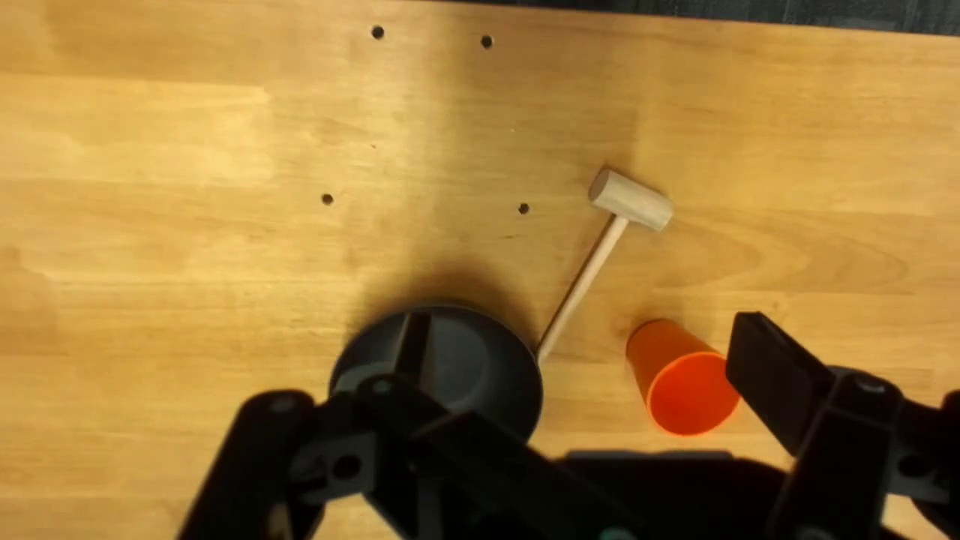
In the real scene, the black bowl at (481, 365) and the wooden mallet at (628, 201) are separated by 19.5 cm, point to point.
